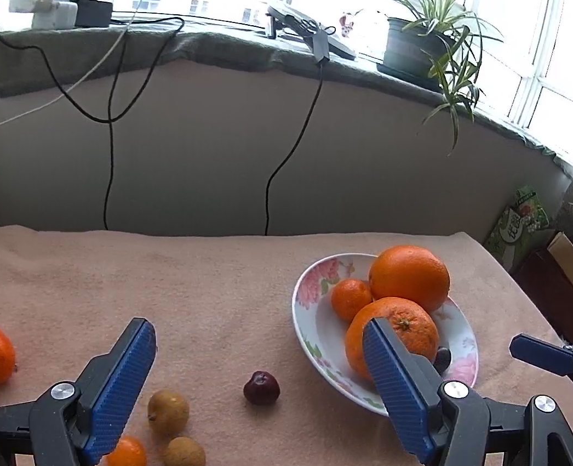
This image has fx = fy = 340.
the point at (256, 39) or the point at (173, 208) nearer to camera
=> point at (256, 39)
For my depth test, please say which of the point at (32, 142) and the point at (323, 367) is the farther object.
=> point at (32, 142)
Judging from the image, how far is the point at (323, 367) from the point at (283, 285)? (Unit: cm) Just the number.
=> 11.5
what is the distance from camera to the point at (485, 168) minus the distance to the point at (259, 82)
(Unit: cm) Just the number.
=> 26.0
